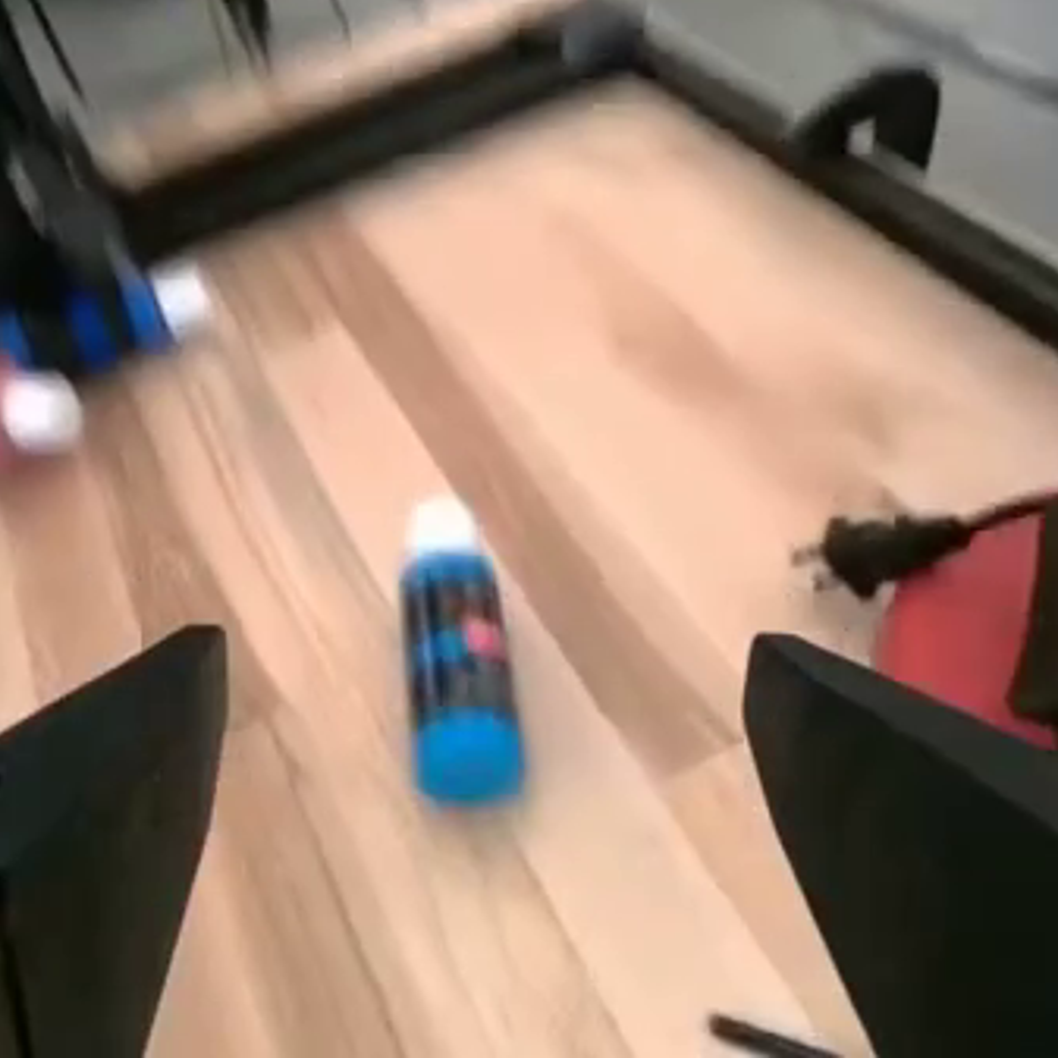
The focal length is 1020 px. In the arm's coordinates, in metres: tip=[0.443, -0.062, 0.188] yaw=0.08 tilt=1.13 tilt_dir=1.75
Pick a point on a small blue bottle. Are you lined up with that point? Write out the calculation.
Small blue bottle: at (456, 667)
Spot straight below the gripper: below the image
Error right in the image ≈ -0.025 m
Error up in the image ≈ 0.114 m
Image right, in the arm's axes = (cos(yaw), sin(yaw)) = (cos(0.08), sin(0.08)) = (0.997, 0.080)
Image up, in the arm's axes = (-sin(yaw), cos(yaw)) = (-0.080, 0.997)
Move = error right × image right + error up × image up = -0.025 × (0.997, 0.080) + 0.114 × (-0.080, 0.997) = (-0.034, 0.112) m
Goal = tip + move = (0.443, -0.062) + (-0.034, 0.112) = (0.409, 0.050) m
Distance to move = √((-0.034)² + 0.112²) = 0.117 m
Lined up (within 0.02 m)? 0.117 ≥ 0.02, so no
